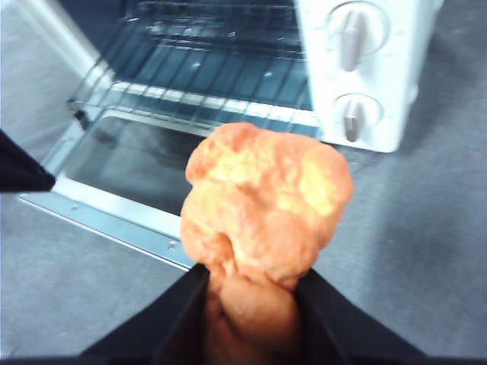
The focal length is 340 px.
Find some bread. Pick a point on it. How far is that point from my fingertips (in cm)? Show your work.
Where the fingertips would meet: pixel (252, 263), depth ≈ 12.3 cm
Bread: pixel (268, 198), depth ≈ 9.3 cm
Ahead = object depth - fingertip depth = 9.3 - 12.3 = -3.0 cm
Right of the fingertips ≈ 0.4 cm
Down from the fingertips ≈ -2.5 cm
Total distance = sqrt(ahead^2 + right^2 + down^2) = sqrt((-3.0)^2 + 0.4^2 + (-2.5)^2) = 3.9 cm
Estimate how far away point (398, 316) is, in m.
0.26
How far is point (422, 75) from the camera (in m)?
0.37
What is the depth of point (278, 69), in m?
0.39
